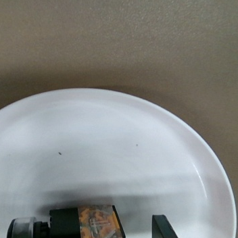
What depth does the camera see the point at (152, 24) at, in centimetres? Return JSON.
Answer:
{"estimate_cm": 15.2}
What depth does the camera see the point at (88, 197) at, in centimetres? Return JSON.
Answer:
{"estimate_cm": 17.4}
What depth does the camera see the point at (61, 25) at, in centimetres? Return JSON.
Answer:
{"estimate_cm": 14.9}
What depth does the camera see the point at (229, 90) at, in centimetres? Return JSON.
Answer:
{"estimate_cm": 16.5}
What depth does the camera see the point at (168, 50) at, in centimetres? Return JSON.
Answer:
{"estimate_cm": 15.7}
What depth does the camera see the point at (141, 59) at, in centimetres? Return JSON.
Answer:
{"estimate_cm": 15.7}
